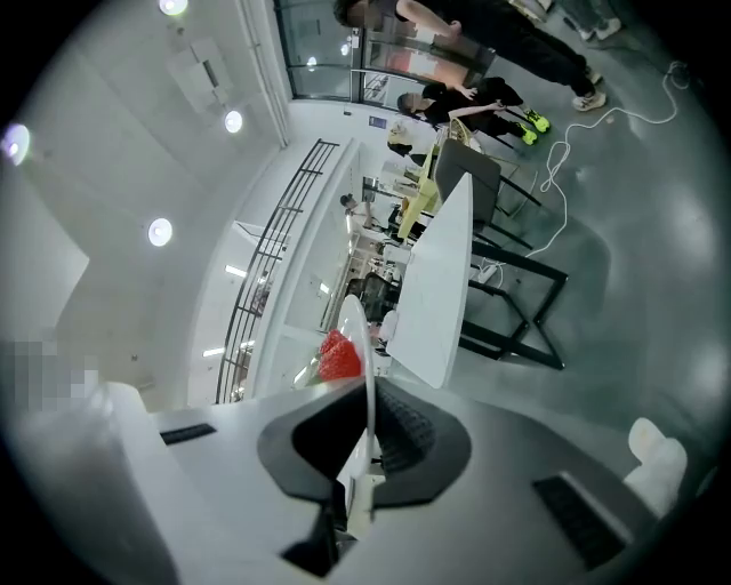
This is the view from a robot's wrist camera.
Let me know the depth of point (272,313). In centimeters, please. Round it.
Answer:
335 cm
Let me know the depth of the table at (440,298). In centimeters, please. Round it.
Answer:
51 cm
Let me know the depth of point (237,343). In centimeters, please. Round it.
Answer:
352 cm
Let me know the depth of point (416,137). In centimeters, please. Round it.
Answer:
361 cm
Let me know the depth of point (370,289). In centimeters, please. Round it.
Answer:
181 cm
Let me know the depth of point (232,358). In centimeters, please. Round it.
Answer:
343 cm
